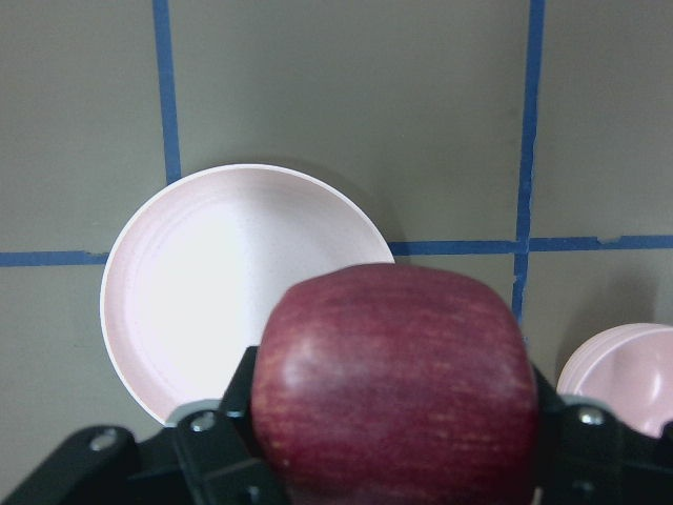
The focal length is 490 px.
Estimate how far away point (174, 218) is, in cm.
32.4
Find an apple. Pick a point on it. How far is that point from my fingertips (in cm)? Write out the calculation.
Where the fingertips would meet: at (380, 370), depth ~ 15.9 cm
Apple: at (393, 395), depth ~ 11.2 cm
Forward = object depth - fingertip depth = 11.2 - 15.9 = -4.7 cm
Right of the fingertips ~ 0.0 cm
Down from the fingertips ~ -0.6 cm
Distance = sqrt(forward**2 + right**2 + down**2) = sqrt((-4.7)**2 + 0.0**2 + (-0.6)**2) = 4.7 cm
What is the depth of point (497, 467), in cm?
8.4
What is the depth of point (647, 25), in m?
0.336
